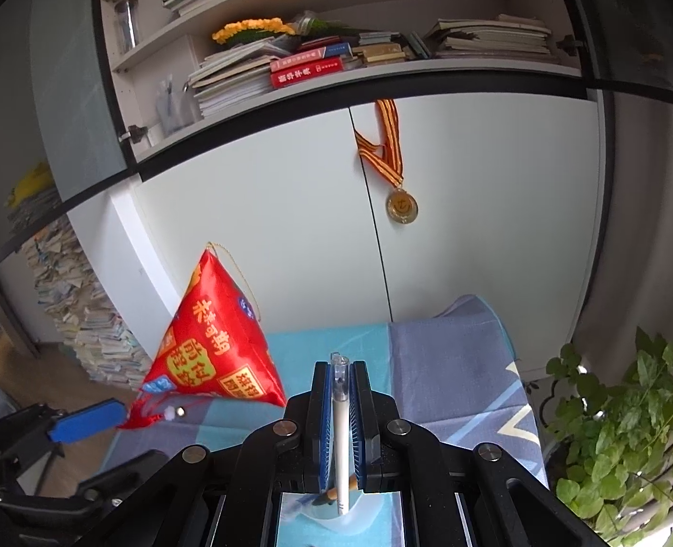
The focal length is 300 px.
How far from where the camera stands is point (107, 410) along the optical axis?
0.434 ft

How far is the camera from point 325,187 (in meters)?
0.54

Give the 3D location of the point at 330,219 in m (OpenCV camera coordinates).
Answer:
(-0.013, -0.105, 0.573)

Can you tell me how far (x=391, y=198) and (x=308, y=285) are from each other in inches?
10.52

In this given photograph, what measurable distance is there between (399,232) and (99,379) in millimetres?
1765

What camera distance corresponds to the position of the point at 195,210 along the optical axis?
58.9 cm

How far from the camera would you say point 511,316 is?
64.1 centimetres

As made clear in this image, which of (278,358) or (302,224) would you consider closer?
(278,358)

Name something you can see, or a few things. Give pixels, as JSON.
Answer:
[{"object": "clear cap", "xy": [341, 381]}]

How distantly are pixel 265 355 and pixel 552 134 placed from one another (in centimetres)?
63.2

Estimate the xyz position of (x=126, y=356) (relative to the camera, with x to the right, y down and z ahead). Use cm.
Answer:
(-89.8, 33.6, 99.6)

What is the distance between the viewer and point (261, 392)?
33.4 cm

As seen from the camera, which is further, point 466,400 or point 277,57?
point 277,57

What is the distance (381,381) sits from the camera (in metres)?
0.35

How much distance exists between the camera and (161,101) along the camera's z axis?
492 millimetres

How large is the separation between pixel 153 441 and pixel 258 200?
0.47m

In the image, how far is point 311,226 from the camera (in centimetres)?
58.6

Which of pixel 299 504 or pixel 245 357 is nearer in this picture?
pixel 299 504
